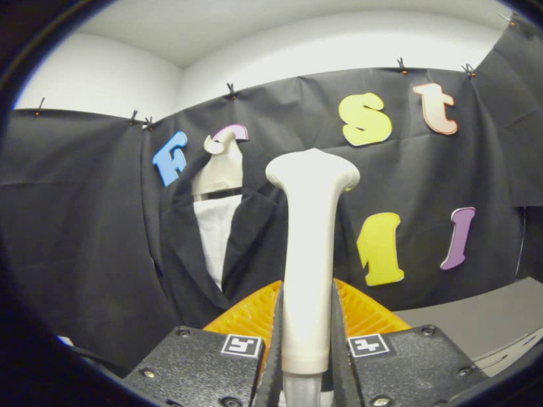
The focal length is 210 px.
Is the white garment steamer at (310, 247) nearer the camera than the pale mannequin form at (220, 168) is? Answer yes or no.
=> Yes
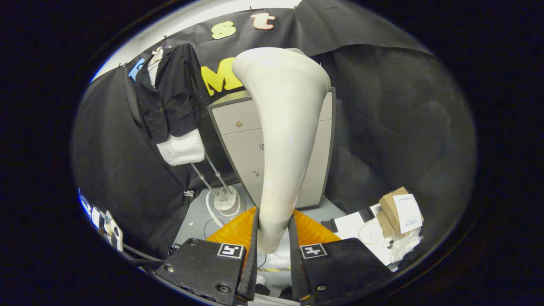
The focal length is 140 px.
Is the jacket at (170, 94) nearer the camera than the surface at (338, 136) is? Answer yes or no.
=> Yes
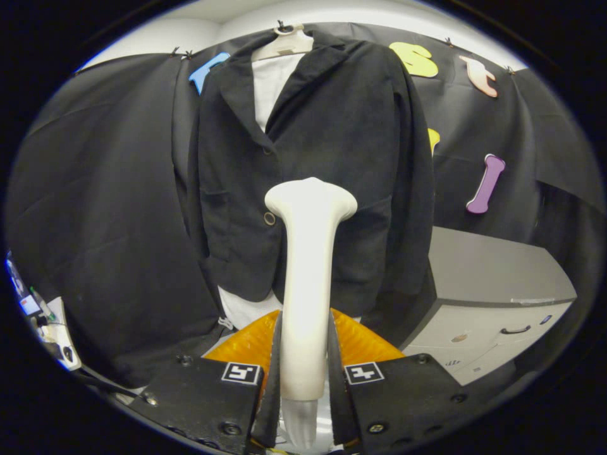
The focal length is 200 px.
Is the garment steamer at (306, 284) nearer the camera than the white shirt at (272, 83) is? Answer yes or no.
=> Yes
